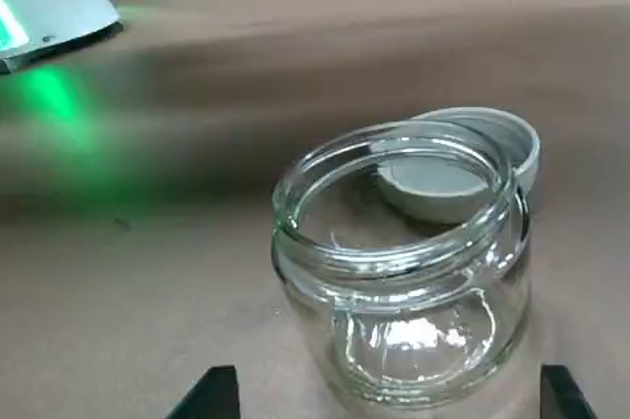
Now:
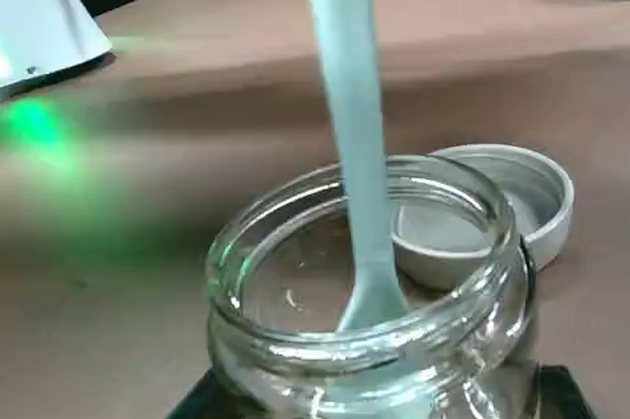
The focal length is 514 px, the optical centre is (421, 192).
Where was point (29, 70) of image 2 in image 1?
[45, 39]
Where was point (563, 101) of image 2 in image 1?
[541, 70]
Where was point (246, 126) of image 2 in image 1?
[254, 92]
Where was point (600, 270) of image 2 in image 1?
[558, 209]
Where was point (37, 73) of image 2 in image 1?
[52, 41]
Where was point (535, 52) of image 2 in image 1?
[520, 25]
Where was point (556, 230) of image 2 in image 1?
[522, 176]
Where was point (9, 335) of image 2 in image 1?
[66, 264]
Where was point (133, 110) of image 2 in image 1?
[146, 77]
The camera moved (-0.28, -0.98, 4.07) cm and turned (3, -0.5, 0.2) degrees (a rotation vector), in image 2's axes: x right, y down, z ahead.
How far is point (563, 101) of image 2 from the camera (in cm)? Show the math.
Same point in image 1: (541, 70)
Lens distortion: small
Without the rotation = (541, 70) rotated by (-3, 0.5, -0.2) degrees = (544, 97)
Disparity in x = 544 − 563 = -19 px
Pixels from centre = 544 − 421 = 123 px
Depth = (focal length × move right − pixels from centre × move ahead) / disparity = (514 × (-0.28) − 123 × 4.07) / (-19) = (-143.92 − 500.61) / (-19) = -644.53 / (-19) = 33.9 cm
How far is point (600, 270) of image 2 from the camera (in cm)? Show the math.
Same point in image 1: (558, 209)
Lens distortion: small
Without the rotation = (558, 209) rotated by (-3, 0.5, -0.2) degrees = (563, 236)
Disparity in x = 563 − 600 = -37 px
Pixels from centre = 563 − 421 = 142 px
Depth = (focal length × move right − pixels from centre × move ahead) / disparity = (514 × (-0.28) − 142 × 4.07) / (-37) = (-143.92 − 577.94) / (-37) = -721.86 / (-37) = 19.5 cm
